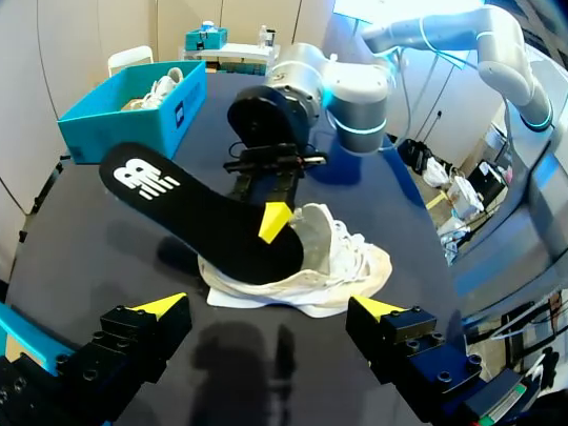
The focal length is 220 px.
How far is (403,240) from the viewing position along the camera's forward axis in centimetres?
42.6

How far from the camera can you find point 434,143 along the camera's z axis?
7.060 feet

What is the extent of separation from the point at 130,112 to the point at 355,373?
0.581m

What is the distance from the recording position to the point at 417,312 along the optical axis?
0.072 meters

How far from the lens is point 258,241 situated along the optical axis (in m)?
0.222

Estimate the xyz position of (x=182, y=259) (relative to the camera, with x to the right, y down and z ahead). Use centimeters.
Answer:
(-15.7, 7.3, 31.6)

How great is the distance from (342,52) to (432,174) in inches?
59.65

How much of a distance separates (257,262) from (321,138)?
0.476 m

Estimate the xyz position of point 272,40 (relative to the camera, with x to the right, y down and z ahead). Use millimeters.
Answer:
(-68, -1498, 1505)

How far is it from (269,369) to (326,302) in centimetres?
12.2

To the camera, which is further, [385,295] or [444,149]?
[444,149]

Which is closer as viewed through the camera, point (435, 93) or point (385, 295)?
point (385, 295)

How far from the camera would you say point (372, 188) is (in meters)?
0.506

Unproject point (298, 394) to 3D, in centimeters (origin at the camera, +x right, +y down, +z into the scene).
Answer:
(2.4, 24.5, 22.6)

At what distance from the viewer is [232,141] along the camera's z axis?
51.5cm

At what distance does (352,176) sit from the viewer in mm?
520

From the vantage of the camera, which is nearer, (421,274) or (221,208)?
(221,208)

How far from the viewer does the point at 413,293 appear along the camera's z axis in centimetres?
35.2

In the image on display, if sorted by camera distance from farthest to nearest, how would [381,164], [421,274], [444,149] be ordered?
[444,149] > [381,164] > [421,274]

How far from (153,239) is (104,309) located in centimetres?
14.8

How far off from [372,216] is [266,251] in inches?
12.02

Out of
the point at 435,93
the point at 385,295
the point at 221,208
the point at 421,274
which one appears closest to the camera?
the point at 221,208

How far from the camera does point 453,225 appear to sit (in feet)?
4.245
